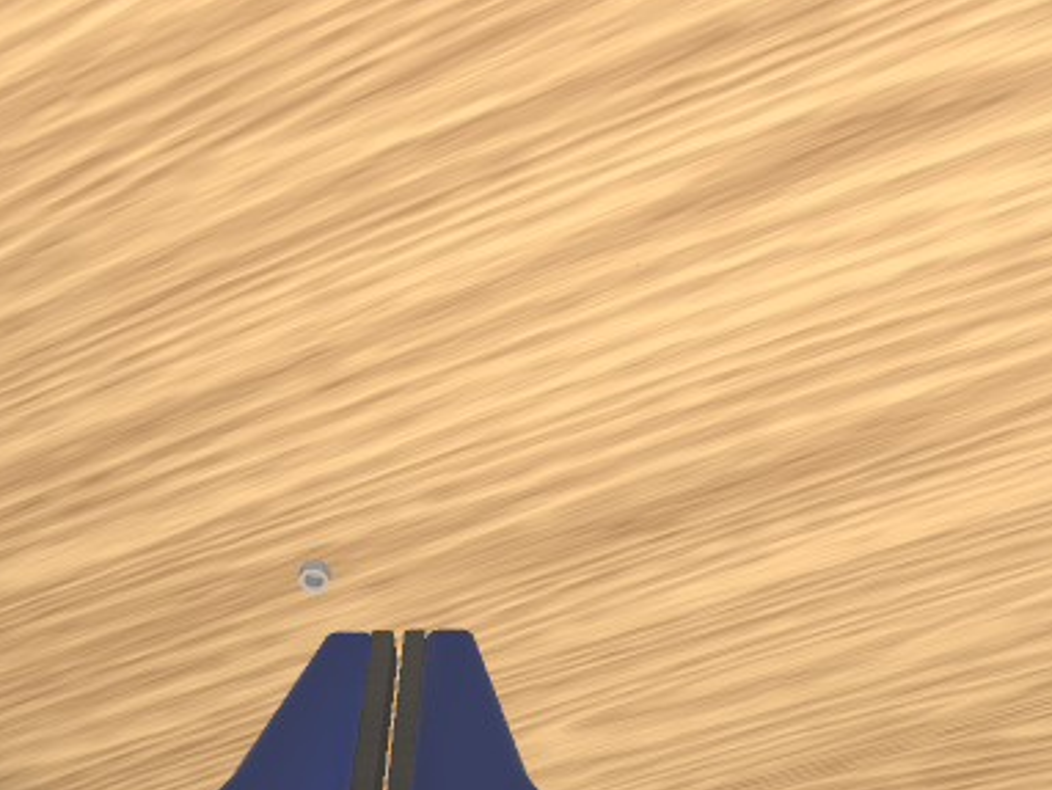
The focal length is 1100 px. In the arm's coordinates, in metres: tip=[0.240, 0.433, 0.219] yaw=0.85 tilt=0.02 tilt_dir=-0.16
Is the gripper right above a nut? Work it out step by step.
Nut: at (315, 582)
Going straight down, the gripper lands at: (452, 85)
Offset right in the picture: about -0.057 m
Offset up in the picture: about -0.163 m
Picture right, in the arm's axes = (cos(yaw), sin(yaw)) = (cos(0.85), sin(0.85)) = (0.660, 0.751)
Picture up, in the arm's axes = (-sin(yaw), cos(yaw)) = (-0.751, 0.660)
Move = offset right * picture right + offset up * picture up = -0.057 * (0.660, 0.751) + (-0.163) * (-0.751, 0.660) = (0.085, -0.150) m
Goal = tip + move = (0.240, 0.433) + (0.085, -0.150) = (0.325, 0.283) m
Length of the move = sqrt(0.085^2 + (-0.150)^2) = 0.172 m
Lined up (within 0.02 m)? 0.172 >= 0.02, so no
